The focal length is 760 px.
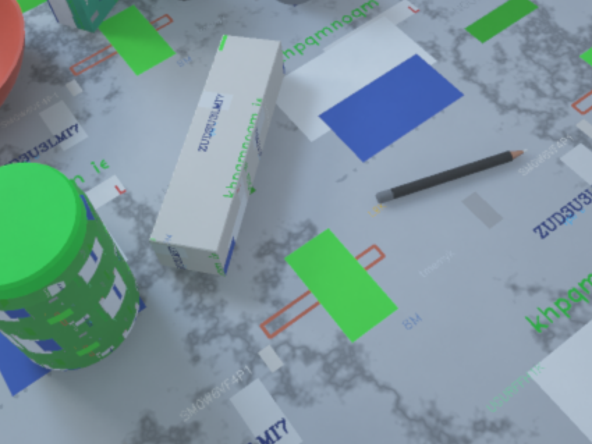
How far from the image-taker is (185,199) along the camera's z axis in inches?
19.97

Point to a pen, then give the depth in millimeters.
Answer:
(447,176), 536 millimeters

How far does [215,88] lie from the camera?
55.2cm

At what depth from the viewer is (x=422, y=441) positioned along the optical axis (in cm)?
46.0

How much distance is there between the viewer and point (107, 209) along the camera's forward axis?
55.2 centimetres

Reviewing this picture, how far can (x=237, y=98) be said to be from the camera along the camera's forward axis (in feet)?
1.792

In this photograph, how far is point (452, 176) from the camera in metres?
0.537

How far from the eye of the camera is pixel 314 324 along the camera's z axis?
499 mm
